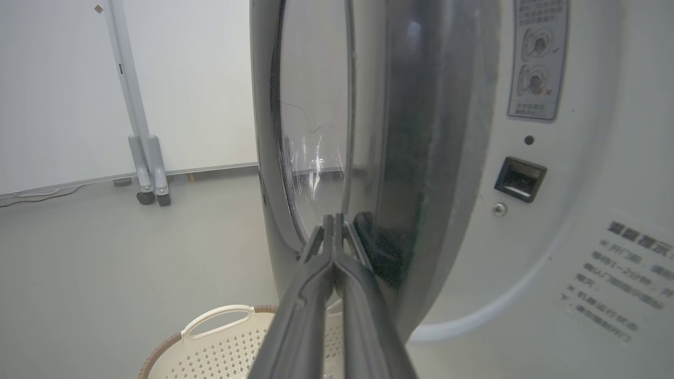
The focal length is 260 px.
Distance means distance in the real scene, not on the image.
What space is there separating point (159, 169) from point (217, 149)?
244mm

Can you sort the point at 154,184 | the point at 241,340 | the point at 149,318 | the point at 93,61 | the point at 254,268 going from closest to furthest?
the point at 241,340, the point at 149,318, the point at 254,268, the point at 93,61, the point at 154,184

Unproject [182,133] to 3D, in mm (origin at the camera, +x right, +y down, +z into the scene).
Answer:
(-629, -225, 1047)

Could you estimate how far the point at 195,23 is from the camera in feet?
2.991

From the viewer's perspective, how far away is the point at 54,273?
616 mm

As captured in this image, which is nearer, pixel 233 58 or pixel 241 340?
pixel 241 340

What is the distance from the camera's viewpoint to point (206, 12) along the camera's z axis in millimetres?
909

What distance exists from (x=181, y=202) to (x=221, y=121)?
1.205ft

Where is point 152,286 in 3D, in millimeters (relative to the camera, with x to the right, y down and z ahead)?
(-453, 241, 624)

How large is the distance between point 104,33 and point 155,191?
1.923 ft

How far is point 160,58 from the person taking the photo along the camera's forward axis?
0.921 meters

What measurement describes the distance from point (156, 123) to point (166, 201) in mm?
309

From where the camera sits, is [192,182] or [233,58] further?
[192,182]

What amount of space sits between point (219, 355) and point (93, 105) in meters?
1.049

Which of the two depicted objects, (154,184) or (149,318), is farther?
(154,184)

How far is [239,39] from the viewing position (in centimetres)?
98.0

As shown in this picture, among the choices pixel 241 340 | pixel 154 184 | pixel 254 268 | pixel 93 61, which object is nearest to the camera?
pixel 241 340

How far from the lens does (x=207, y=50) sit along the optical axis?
959mm

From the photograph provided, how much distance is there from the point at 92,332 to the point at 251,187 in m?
0.772

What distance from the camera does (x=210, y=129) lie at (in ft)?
3.537

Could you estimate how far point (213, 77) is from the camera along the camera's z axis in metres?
1.002

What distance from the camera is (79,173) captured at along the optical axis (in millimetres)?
979

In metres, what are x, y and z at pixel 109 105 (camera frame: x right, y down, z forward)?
(-0.855, -0.317, 0.939)
